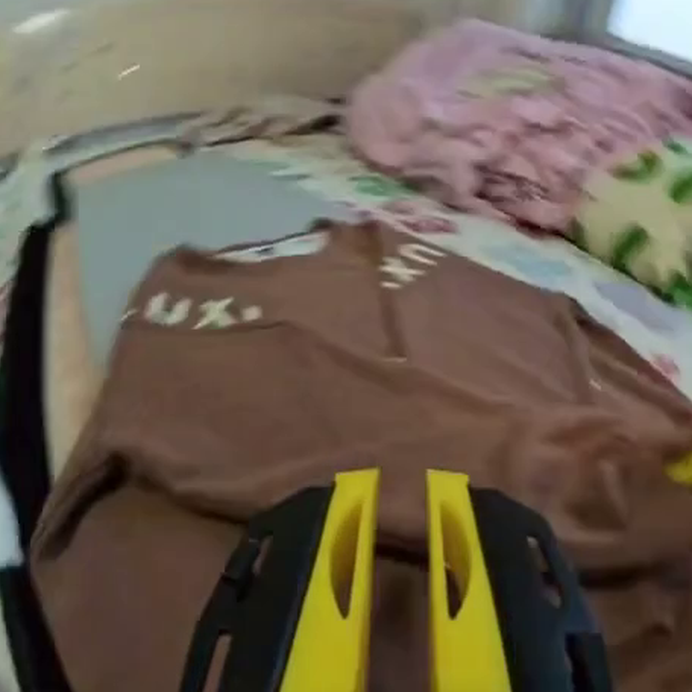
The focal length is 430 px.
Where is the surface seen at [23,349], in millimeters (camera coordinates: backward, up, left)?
(-377, 18, 330)

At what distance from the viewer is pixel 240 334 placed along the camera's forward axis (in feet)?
1.257

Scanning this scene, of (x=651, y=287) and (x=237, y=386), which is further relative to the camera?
(x=651, y=287)

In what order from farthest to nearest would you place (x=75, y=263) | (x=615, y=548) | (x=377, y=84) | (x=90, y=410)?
(x=377, y=84)
(x=75, y=263)
(x=90, y=410)
(x=615, y=548)

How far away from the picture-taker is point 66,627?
175mm

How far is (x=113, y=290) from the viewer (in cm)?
47.9

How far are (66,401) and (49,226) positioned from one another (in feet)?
1.807

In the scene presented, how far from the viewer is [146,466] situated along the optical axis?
250mm

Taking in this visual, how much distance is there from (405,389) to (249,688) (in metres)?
0.290

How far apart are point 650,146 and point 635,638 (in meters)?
0.918

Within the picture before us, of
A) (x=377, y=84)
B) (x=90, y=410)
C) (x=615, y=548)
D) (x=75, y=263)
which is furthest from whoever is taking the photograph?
(x=377, y=84)

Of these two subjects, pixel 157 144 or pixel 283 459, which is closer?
pixel 283 459

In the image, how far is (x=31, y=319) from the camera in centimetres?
42.4

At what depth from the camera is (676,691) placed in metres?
0.143

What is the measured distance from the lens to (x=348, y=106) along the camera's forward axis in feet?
3.806

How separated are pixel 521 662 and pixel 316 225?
0.606m

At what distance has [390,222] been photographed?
27.29 inches

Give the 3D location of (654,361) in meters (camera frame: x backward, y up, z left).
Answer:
(-0.454, 0.002, -0.386)

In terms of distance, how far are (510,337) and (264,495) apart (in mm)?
293

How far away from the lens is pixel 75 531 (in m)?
0.226

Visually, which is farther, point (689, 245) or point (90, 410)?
point (689, 245)

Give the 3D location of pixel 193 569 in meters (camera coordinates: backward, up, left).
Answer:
(-0.210, -0.120, 0.090)

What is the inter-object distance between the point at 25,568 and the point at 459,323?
16.41 inches
